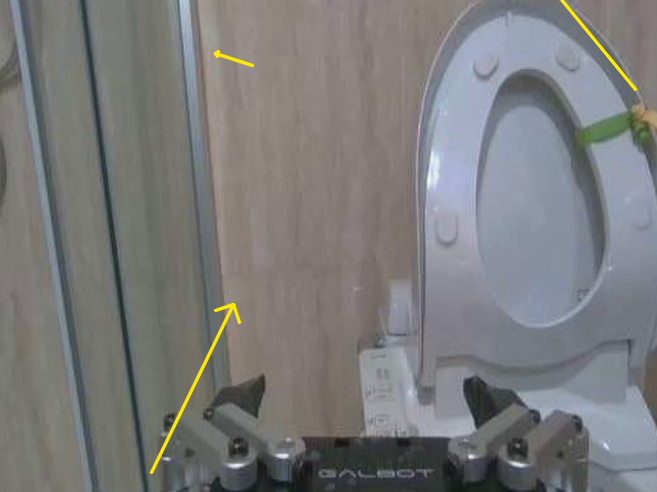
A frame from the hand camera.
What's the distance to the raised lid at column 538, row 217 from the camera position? 26.8 inches.
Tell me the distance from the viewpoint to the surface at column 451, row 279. 24.4 inches.
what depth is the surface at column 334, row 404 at 39.4 inches.
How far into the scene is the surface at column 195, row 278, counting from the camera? 30.8 inches.
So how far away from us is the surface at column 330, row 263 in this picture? 37.8 inches.
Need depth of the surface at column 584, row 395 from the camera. 25.2 inches.
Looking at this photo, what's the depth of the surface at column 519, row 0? 27.1 inches.
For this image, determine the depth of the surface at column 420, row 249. 24.3 inches.
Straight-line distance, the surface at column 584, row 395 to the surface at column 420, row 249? 12.9 inches.
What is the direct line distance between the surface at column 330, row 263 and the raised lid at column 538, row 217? 17.8 inches.
